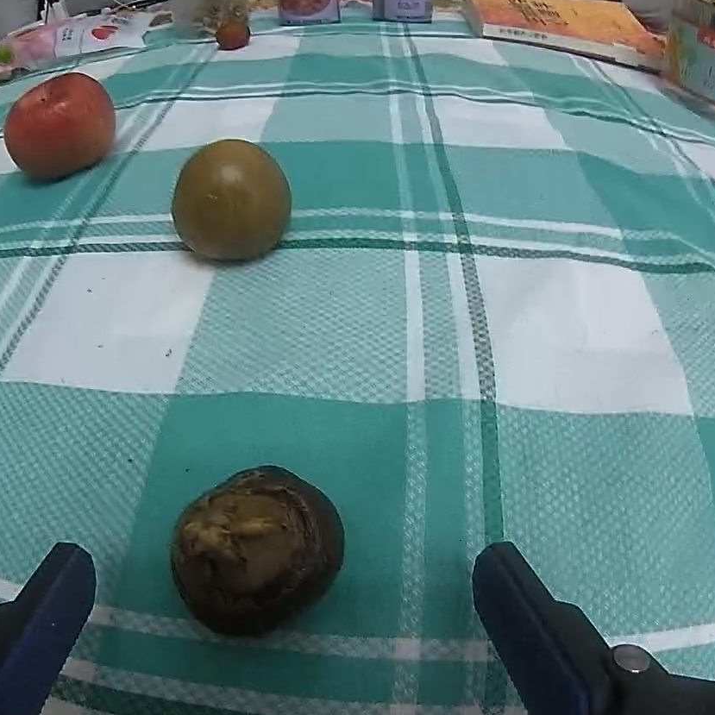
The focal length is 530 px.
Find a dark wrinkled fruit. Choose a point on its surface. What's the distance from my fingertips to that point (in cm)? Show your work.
Where the fingertips would meet: at (284, 550), depth ≈ 12.9 cm
Dark wrinkled fruit: at (258, 551), depth ≈ 11.0 cm
Forward = object depth - fingertip depth = 11.0 - 12.9 = -1.9 cm
Right of the fingertips ≈ -0.6 cm
Down from the fingertips ≈ -0.5 cm
Straight-line distance = √(forward² + right² + down²) = √((-1.9)² + (-0.6)² + (-0.5)²) = 2.1 cm
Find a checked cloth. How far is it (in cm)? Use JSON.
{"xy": [575, 295], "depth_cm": 17.9}
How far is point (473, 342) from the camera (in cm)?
17.0
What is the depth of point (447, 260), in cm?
19.6
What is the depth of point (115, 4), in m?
1.028
